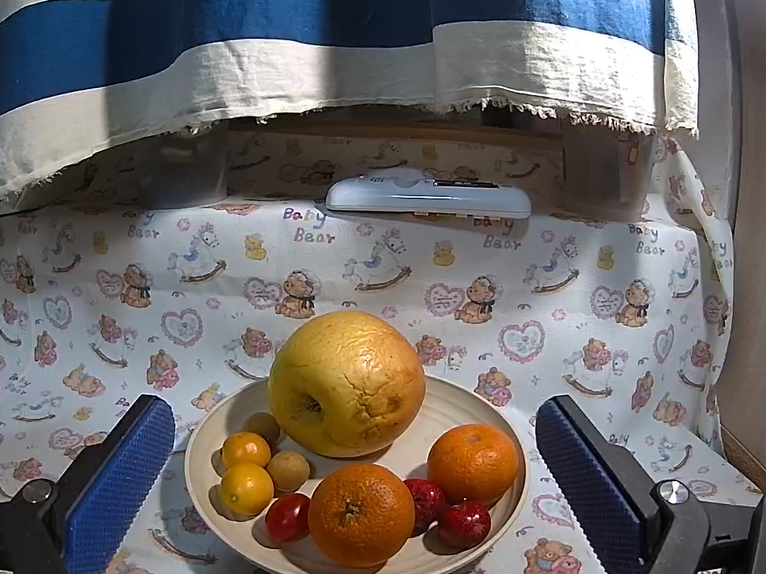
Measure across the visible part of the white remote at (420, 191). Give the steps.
Real size ≈ 13.5 cm
Opposite edges: (331, 186), (529, 198)
Apparent size = √((529 - 331)² + (198 - 186)²) = 198 px
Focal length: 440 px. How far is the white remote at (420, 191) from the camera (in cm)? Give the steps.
Depth = focal length · real size / apparent size = 440 · 13.5 / 198 = 30.0 cm
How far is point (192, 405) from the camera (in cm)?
30.8
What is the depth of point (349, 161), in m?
0.40
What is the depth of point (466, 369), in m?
0.32
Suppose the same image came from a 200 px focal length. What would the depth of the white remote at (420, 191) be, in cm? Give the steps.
Depth = focal length · real size / apparent size = 200 · 13.5 / 198 = 13.6 cm
